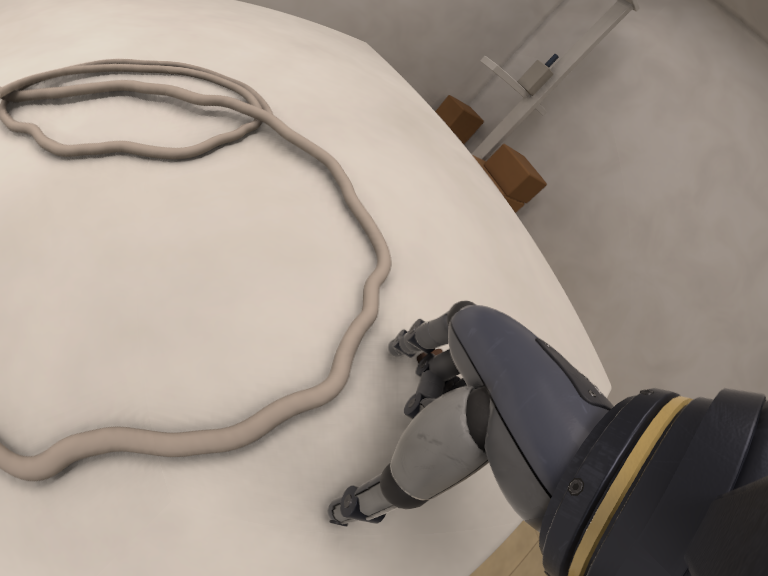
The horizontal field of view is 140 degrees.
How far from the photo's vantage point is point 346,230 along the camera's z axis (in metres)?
0.269

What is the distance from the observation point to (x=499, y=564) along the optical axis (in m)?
0.834

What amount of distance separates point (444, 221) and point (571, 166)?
7.207ft

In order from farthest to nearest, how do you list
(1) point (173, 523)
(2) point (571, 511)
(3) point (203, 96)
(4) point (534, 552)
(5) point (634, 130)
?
(5) point (634, 130), (4) point (534, 552), (3) point (203, 96), (1) point (173, 523), (2) point (571, 511)

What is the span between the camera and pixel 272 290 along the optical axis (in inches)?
7.78

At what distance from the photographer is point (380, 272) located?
0.804 ft

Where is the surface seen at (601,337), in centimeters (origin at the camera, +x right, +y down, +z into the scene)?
(154.9, 35.2, 185.4)

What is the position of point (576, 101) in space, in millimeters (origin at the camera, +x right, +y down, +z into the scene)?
(1468, -1422, 1791)

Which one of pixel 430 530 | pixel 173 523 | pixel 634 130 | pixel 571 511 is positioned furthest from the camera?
pixel 634 130

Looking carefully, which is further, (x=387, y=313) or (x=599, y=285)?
(x=599, y=285)

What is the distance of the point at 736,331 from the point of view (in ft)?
3.459

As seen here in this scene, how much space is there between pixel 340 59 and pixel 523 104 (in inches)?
66.23

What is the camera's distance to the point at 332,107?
40.0 centimetres

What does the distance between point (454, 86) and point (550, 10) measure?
1.216 m

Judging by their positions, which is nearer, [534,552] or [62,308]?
[62,308]

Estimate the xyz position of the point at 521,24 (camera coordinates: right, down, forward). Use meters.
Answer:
(1.159, -2.221, 1.815)

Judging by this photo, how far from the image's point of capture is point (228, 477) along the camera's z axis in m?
0.123

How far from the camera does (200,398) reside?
137 mm

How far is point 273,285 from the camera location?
0.200 m

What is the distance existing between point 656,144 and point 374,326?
239.3 cm

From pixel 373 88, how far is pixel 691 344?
2.289 m

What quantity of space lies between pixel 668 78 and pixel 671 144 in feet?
1.713

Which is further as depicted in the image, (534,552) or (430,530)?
(534,552)
